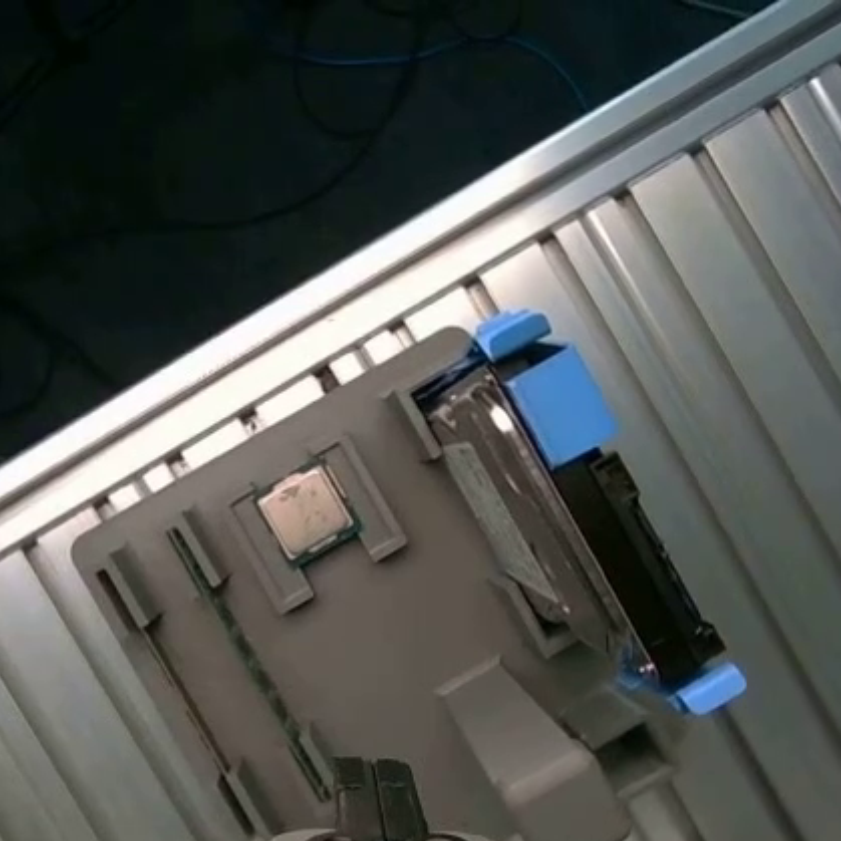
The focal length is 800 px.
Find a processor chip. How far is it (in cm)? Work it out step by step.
Pixel: (306, 512)
Edge pixels: (287, 479), (326, 547)
Size in the image = sqrt((326 - 287)^2 + (547 - 479)^2) = 78 px
Physical size ≈ 3.4 cm
Distance = focal length * physical size / size in the image = 800 * 3.4 / 78 = 34.9 cm
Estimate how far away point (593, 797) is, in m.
0.222
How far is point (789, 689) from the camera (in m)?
0.364
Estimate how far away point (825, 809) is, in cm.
36.5
